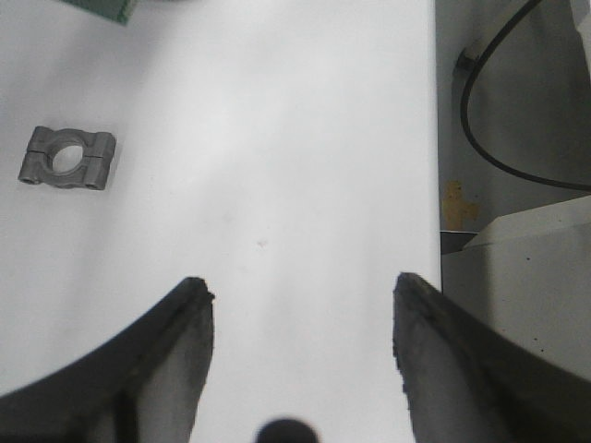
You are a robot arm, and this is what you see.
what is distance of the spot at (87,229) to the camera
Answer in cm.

Roughly 28.7 cm.

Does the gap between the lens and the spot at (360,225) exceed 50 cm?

No.

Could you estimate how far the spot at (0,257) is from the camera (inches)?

Roughly 11.0 in.

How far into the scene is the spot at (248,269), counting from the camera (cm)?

Roughly 27.8 cm.

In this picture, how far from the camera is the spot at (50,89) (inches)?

Roughly 12.8 in.

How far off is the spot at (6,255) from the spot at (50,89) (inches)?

Roughly 4.8 in.

